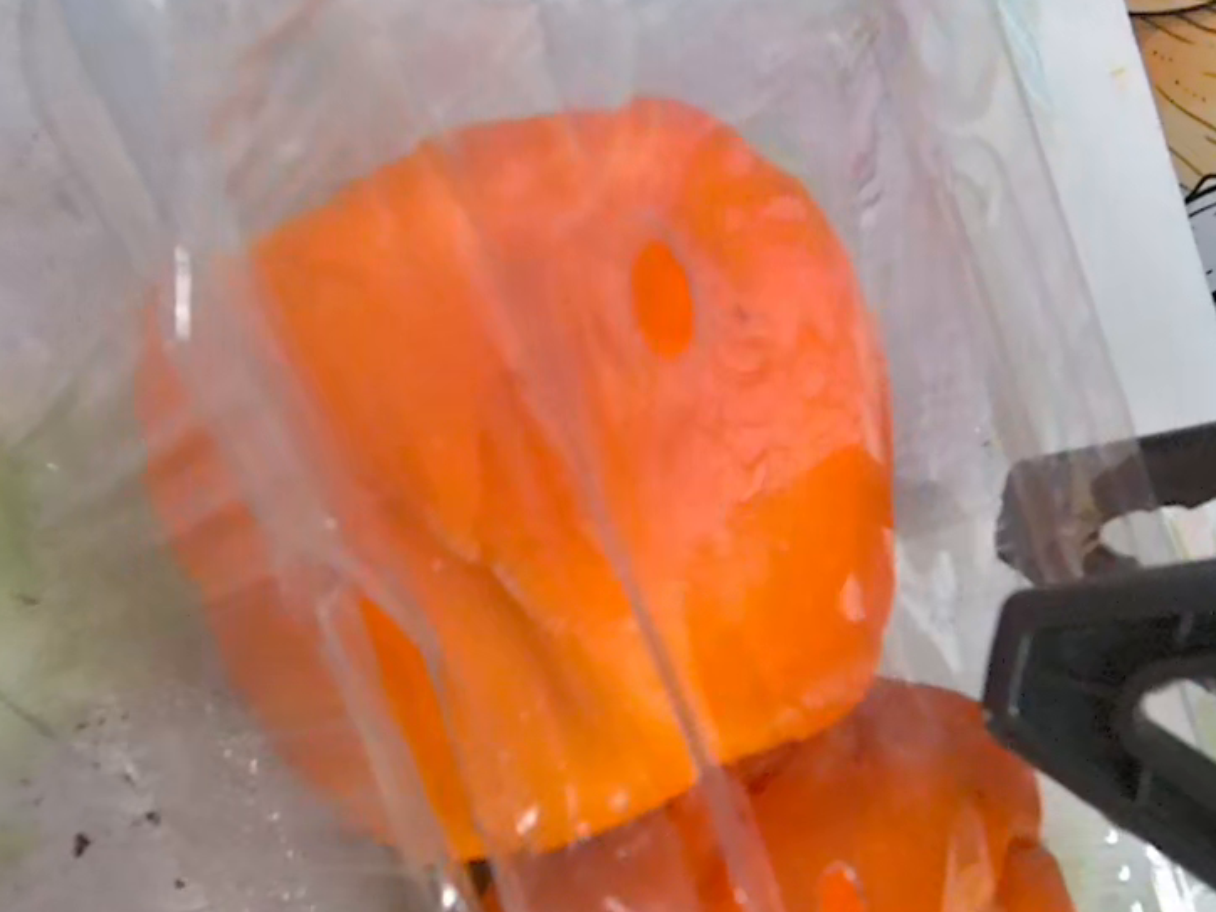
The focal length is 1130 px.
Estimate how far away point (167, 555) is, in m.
0.128
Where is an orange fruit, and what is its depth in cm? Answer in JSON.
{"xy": [592, 239], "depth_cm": 11.2}
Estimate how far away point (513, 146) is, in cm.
11.1
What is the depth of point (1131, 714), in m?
0.117
